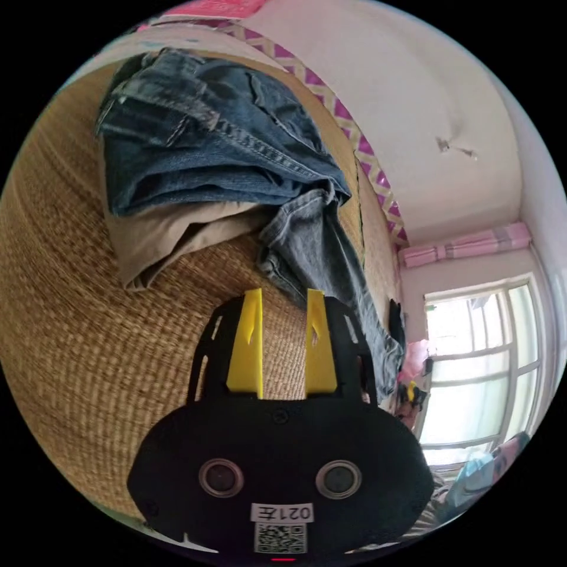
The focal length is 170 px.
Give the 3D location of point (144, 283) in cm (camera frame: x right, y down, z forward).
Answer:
(-15.3, -0.7, 14.4)

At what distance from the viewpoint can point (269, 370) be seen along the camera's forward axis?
0.25m

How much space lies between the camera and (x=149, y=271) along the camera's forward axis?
14.9 centimetres

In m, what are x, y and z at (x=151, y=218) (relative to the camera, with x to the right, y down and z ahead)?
(-0.151, -0.080, 0.141)

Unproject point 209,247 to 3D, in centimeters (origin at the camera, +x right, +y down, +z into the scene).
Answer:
(-10.2, -5.8, 20.9)

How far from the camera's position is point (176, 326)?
165 millimetres

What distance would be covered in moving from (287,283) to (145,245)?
8.55 inches

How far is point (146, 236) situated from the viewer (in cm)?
14.2

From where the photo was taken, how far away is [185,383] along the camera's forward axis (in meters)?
0.16

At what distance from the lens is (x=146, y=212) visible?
13.9cm

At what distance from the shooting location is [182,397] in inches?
5.86

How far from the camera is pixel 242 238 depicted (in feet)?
0.82

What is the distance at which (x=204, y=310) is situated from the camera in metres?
0.19
